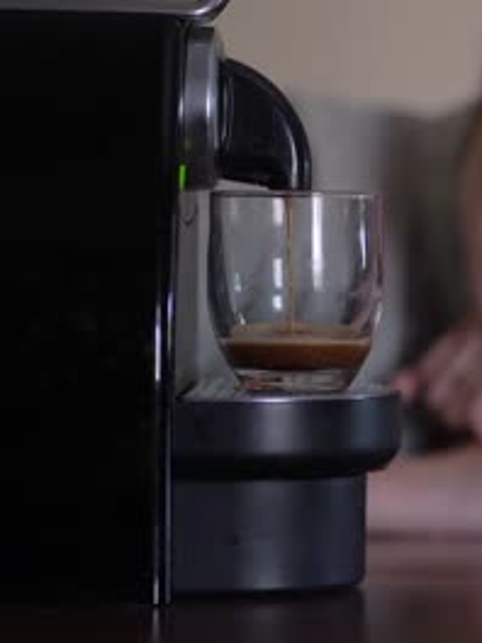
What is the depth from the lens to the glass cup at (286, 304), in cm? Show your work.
Edges: (297, 190), (297, 393)
Physical size across the view ≈ 7.2 cm
Apparent size = 393 − 190 = 203 px
Focal length ≈ 2580 px
Distance = focal length × physical size / apparent size = 2580 × 7.2 / 203 = 91.5 cm
